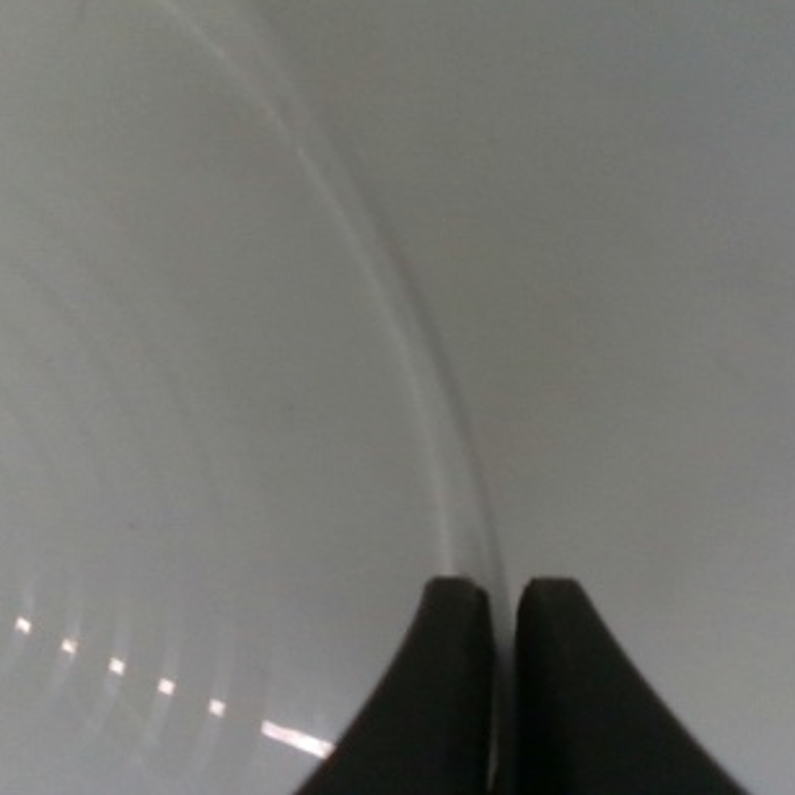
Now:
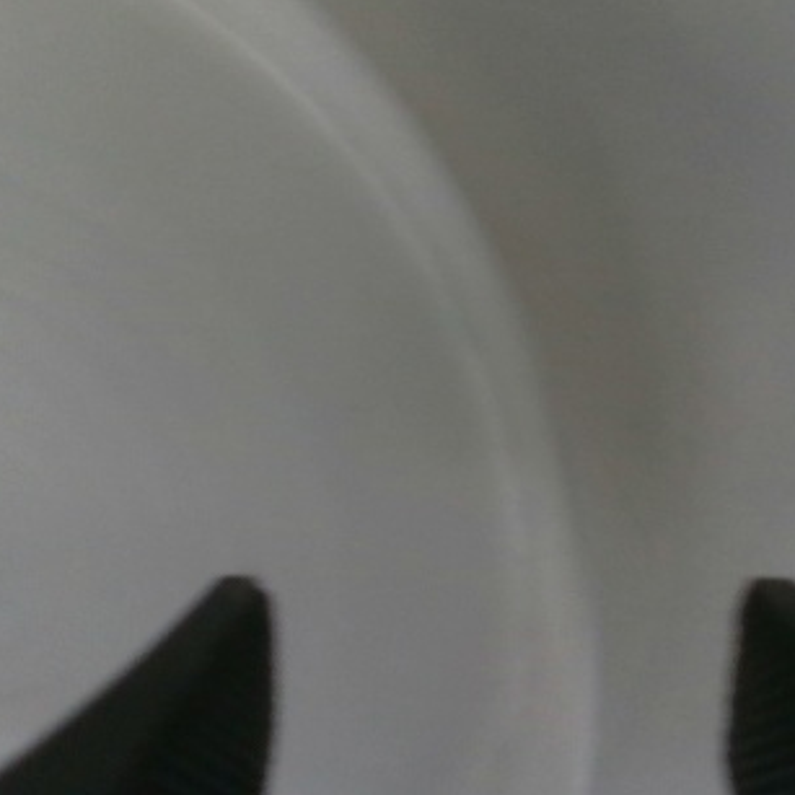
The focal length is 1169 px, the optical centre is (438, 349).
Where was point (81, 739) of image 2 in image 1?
on the gripper
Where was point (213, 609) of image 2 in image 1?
on the gripper
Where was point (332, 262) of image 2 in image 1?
out of view
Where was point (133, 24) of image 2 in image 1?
out of view
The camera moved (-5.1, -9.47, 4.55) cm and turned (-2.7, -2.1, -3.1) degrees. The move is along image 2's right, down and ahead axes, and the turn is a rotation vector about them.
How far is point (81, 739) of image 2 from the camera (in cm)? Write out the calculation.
Same point in image 1: it moves with the camera, so can't triangulate
Depth: about 8.4 cm
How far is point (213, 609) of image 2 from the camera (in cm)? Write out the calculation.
Same point in image 1: it moves with the camera, so can't triangulate
Depth: about 10.7 cm
